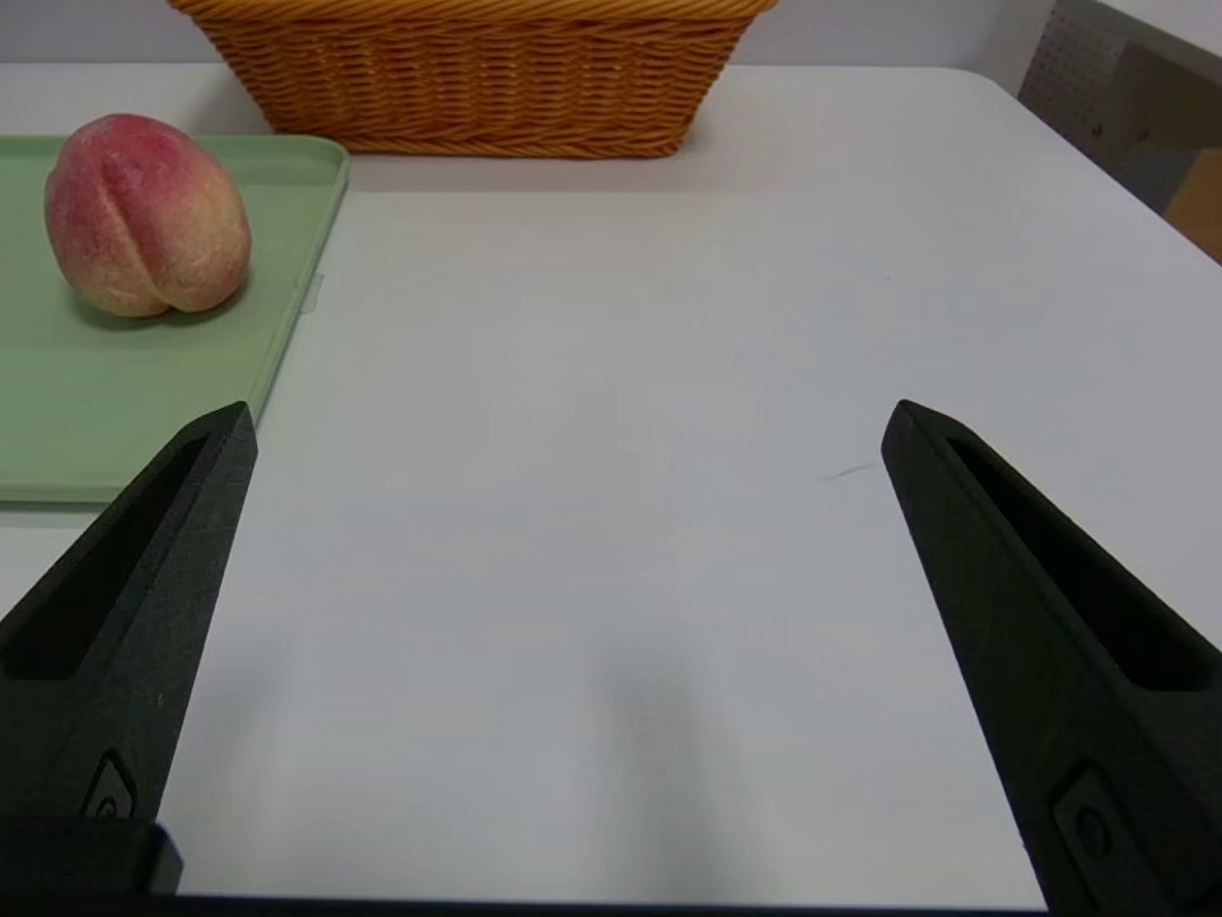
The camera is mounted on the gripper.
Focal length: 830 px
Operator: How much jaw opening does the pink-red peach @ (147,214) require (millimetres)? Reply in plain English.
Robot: The pink-red peach @ (147,214): about 69 mm.
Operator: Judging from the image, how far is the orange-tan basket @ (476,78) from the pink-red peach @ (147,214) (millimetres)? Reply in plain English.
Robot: ~199 mm
